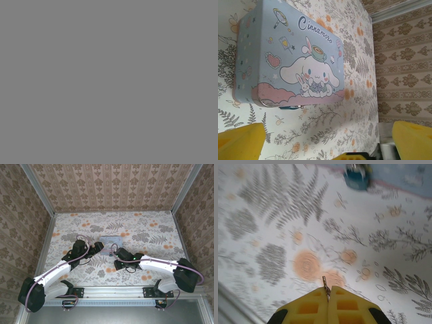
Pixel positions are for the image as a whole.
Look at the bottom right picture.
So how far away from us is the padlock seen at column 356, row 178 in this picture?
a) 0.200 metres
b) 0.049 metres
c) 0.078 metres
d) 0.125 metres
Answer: d
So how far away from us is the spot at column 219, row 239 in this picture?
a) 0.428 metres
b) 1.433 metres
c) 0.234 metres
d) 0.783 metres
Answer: c
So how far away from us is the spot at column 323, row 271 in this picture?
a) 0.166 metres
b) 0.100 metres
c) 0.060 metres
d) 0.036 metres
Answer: a
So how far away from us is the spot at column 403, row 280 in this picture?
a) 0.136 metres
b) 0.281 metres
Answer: a
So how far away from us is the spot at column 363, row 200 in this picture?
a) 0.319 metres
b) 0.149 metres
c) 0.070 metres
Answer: b
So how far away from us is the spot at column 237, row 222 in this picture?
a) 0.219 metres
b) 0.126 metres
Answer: a
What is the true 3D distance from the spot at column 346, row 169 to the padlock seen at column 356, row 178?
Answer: 0.012 metres
